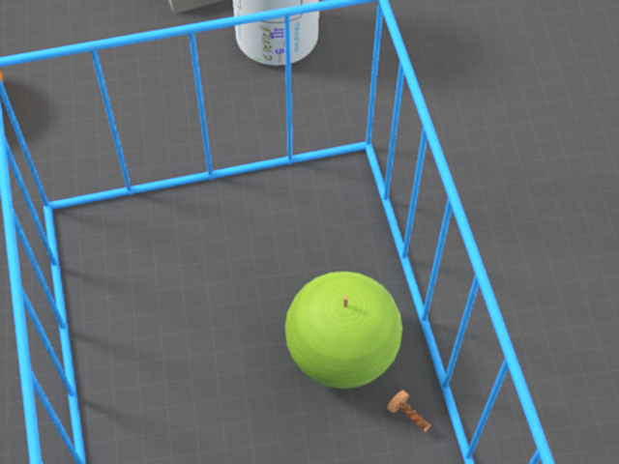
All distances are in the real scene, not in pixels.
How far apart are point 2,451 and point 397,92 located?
31.5 centimetres

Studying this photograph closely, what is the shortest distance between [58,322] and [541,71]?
0.386 m

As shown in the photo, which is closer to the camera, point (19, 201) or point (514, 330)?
point (514, 330)

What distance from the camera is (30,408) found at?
49.0 cm

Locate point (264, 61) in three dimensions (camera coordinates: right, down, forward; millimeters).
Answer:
(-32, -123, 778)

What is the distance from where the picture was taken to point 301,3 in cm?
73.3

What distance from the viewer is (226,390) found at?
2.166ft

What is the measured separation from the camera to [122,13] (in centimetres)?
81.2

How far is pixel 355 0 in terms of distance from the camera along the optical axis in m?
0.615

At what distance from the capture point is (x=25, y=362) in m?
0.501

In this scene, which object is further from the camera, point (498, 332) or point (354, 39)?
point (354, 39)

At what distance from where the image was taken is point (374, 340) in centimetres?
61.6

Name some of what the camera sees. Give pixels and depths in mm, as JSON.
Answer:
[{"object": "bolt", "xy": [407, 410], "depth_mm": 644}]

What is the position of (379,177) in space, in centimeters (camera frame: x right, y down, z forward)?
(4.8, -3.7, 73.2)

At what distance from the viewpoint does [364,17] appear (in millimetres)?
811

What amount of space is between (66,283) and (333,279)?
0.183 metres

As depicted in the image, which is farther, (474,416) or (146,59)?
(146,59)

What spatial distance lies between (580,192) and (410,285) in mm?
141
